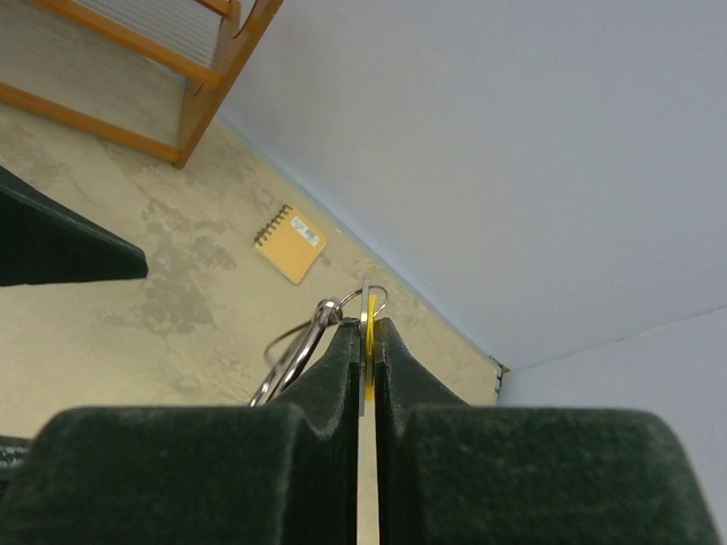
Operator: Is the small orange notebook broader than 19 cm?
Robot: no
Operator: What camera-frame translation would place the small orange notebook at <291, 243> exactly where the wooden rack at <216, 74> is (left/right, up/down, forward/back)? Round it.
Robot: 5 cm to the left, then 17 cm up, then 17 cm back
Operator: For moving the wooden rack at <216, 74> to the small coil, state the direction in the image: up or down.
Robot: down
